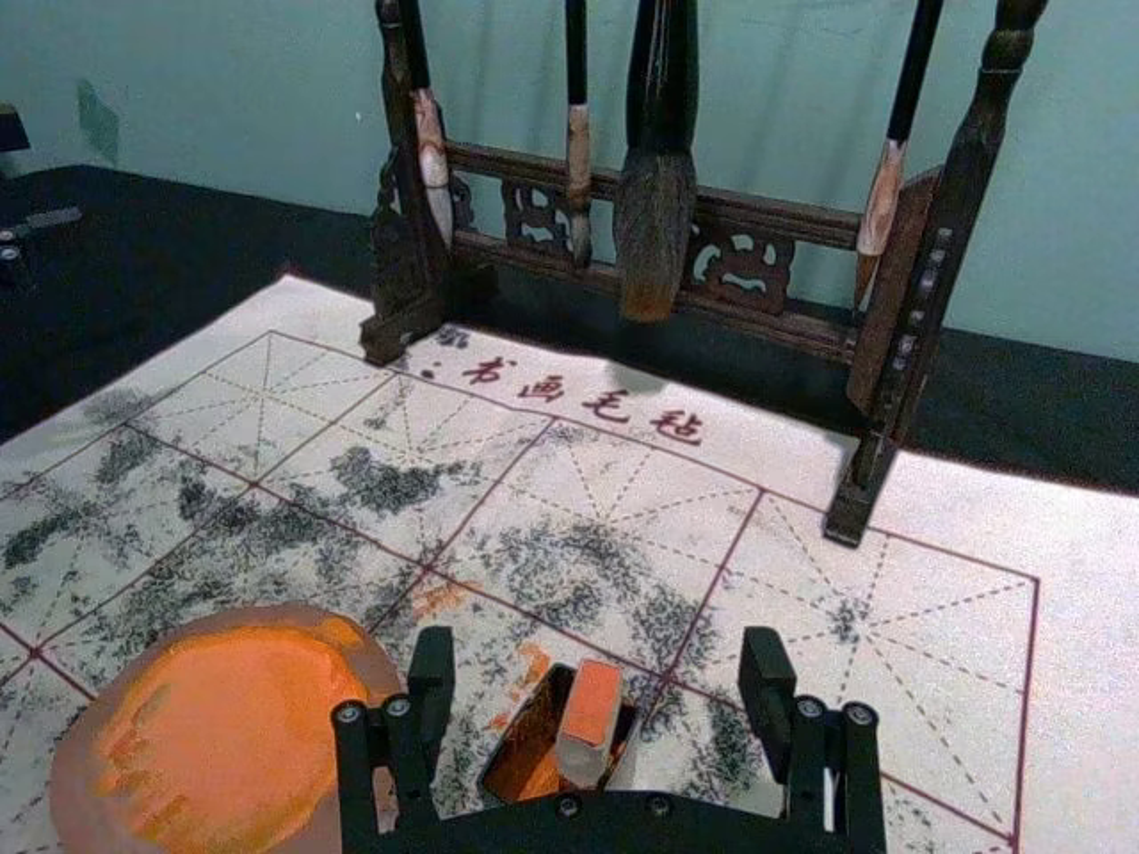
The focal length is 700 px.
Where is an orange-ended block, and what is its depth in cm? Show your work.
Position in the image: (589, 705)
Opposite edges: (561, 719), (617, 729)
Apparent span = √((617 - 561)² + (729 - 719)²) = 57 px
Physical span ≈ 1.2 cm
Distance from the camera = focal length × physical span / apparent span = 700 × 1.2 / 57 = 14.7 cm
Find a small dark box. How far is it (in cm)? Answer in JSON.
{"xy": [515, 762], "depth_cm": 18.0}
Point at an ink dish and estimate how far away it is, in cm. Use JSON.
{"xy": [223, 732], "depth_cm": 20.6}
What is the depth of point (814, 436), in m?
0.312
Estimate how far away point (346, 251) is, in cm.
49.0
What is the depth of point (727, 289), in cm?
29.2
